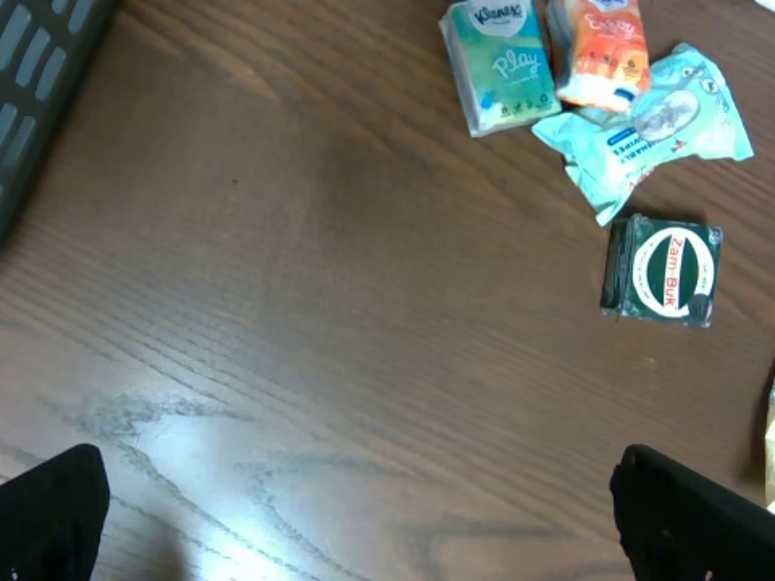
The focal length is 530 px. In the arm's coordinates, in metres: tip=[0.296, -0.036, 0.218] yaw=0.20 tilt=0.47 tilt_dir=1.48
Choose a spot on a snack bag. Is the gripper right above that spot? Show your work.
Snack bag: at (598, 34)
Going straight down, the gripper lands at: (299, 342)
Gap right in the picture ≈ 0.160 m
Gap up in the picture ≈ 0.176 m
Picture right, in the arm's axes = (cos(yaw), sin(yaw)) = (cos(0.20), sin(0.20)) = (0.980, 0.199)
Picture up, in the arm's axes = (-sin(yaw), cos(yaw)) = (-0.199, 0.980)
Move = gap right * picture right + gap up * picture up = 0.160 * (0.980, 0.199) + 0.176 * (-0.199, 0.980) = (0.122, 0.204) m
New position = tip + move = (0.296, -0.036) + (0.122, 0.204) = (0.418, 0.168) m
Length of the move = sqrt(0.122^2 + 0.204^2) = 0.238 m
Lined up (within 0.02 m)? 0.238 >= 0.02, so no
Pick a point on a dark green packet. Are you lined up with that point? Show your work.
Dark green packet: at (662, 255)
Going straight down, the gripper lands at: (299, 342)
Gap right in the picture ≈ 0.221 m
Gap up in the picture ≈ 0.055 m
Picture right, in the arm's axes = (cos(yaw), sin(yaw)) = (cos(0.20), sin(0.20)) = (0.980, 0.199)
Picture up, in the arm's axes = (-sin(yaw), cos(yaw)) = (-0.199, 0.980)
Move = gap right * picture right + gap up * picture up = 0.221 * (0.980, 0.199) + 0.055 * (-0.199, 0.980) = (0.206, 0.098) m
New position = tip + move = (0.296, -0.036) + (0.206, 0.098) = (0.502, 0.062) m
Length of the move = sqrt(0.206^2 + 0.098^2) = 0.228 m
Lined up (within 0.02 m)? 0.228 >= 0.02, so no
